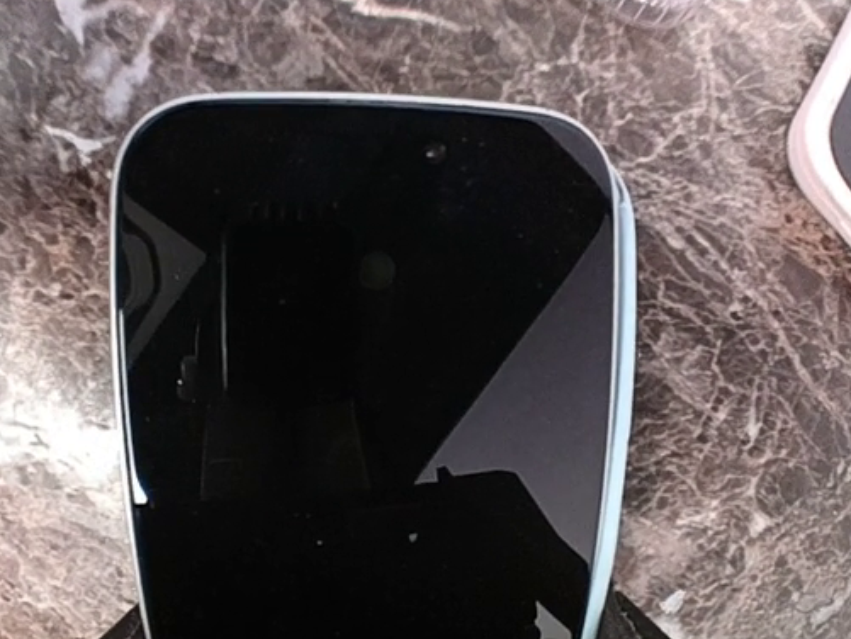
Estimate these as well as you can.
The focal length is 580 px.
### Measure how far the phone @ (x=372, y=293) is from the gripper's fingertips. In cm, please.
5.9 cm

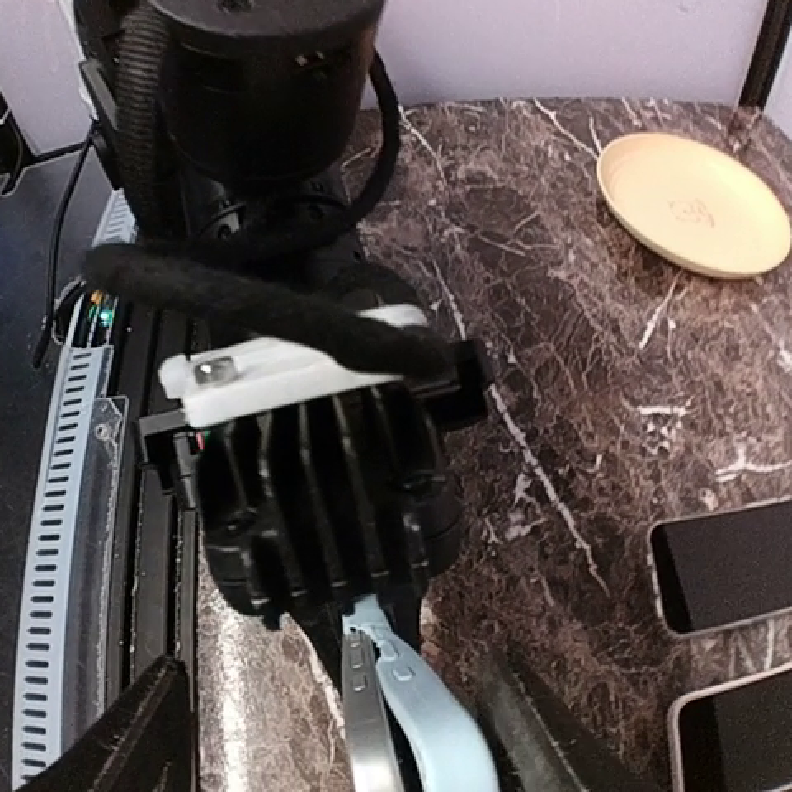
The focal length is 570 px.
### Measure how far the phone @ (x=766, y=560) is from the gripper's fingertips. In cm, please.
32.3 cm

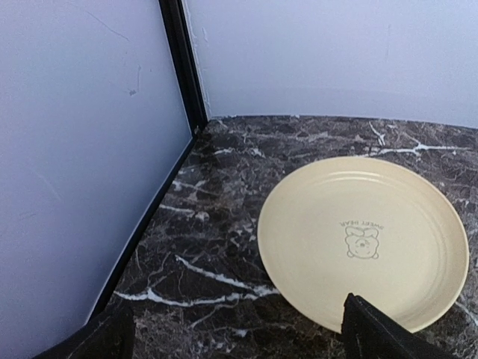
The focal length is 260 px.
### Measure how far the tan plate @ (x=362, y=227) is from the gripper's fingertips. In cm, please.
18.0 cm

